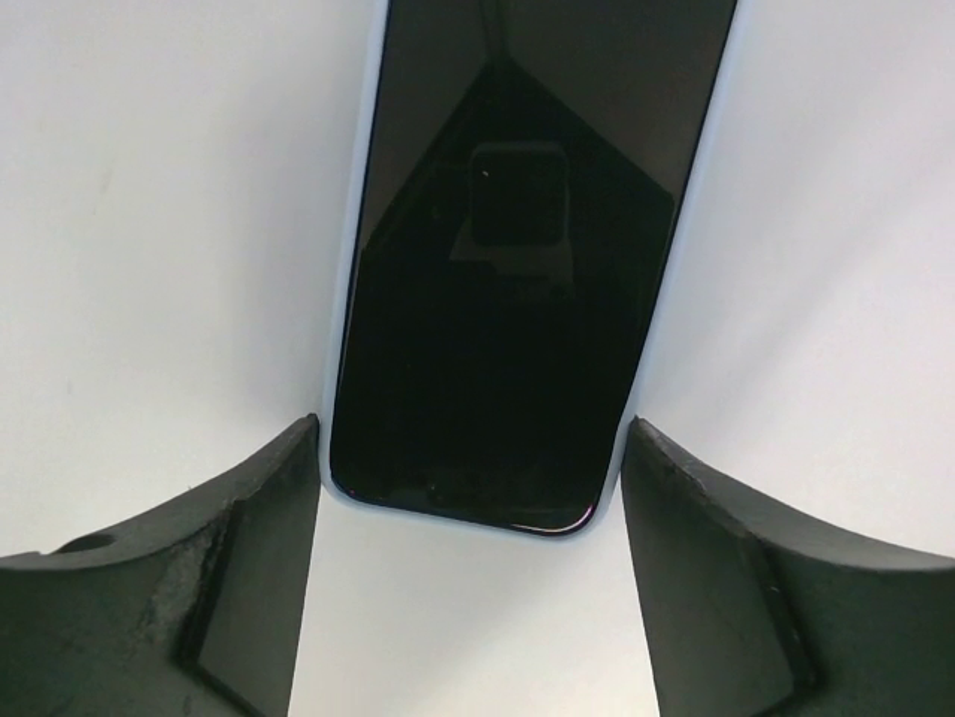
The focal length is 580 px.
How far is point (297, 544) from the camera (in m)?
0.12
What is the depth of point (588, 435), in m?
0.14
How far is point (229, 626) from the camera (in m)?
0.09
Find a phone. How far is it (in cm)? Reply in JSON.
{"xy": [528, 127], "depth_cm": 12.3}
